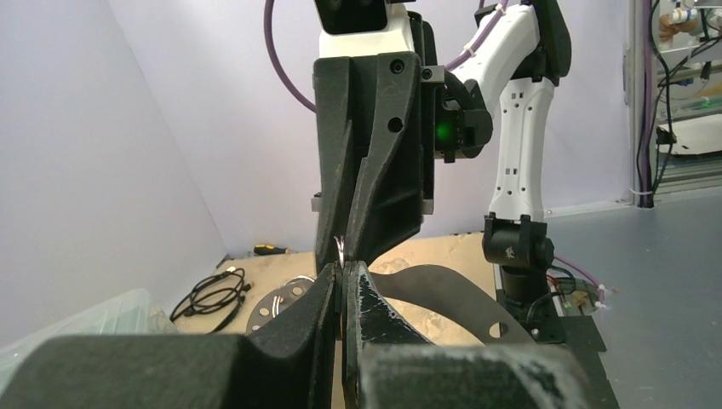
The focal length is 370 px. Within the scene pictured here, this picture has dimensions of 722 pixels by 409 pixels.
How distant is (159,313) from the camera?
502 mm

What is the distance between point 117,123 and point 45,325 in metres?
0.427

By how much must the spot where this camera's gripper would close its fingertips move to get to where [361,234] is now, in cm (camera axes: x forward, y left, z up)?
(1.4, -0.5, 1.2)

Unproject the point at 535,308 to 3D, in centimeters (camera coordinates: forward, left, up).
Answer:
(53.0, -24.7, -14.8)

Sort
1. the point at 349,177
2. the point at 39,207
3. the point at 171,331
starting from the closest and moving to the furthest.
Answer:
the point at 349,177
the point at 171,331
the point at 39,207

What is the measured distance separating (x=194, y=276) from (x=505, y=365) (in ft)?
3.419

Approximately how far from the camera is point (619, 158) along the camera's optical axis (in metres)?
0.721

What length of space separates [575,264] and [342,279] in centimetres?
61.3

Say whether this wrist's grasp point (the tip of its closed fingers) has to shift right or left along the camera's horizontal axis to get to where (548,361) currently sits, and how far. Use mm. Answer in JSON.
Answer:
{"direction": "right", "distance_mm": 25}

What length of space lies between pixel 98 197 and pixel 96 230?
0.068 metres

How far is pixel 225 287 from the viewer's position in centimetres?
87.1

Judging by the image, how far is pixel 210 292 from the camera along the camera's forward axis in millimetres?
866

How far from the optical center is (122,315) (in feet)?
1.422

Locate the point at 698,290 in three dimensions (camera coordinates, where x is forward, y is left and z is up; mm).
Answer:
(499, -458, -115)

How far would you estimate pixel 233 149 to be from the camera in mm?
929

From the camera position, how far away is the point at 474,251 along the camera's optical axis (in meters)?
0.743

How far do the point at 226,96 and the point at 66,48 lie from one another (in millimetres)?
307

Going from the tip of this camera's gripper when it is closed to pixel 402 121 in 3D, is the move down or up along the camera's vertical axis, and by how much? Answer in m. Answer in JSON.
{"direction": "up", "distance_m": 0.068}

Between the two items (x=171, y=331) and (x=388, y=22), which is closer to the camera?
(x=388, y=22)

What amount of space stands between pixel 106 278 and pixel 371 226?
78.3 cm

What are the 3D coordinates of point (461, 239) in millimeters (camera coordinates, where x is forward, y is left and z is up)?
(796, -209, -73)

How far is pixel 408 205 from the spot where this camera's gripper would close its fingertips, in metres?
0.078

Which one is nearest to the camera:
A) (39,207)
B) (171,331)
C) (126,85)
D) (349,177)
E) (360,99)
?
(349,177)

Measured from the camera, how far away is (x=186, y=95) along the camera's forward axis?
895mm

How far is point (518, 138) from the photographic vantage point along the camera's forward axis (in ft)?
1.640

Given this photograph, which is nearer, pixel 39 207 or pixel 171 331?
pixel 171 331

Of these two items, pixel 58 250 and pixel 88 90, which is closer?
pixel 58 250
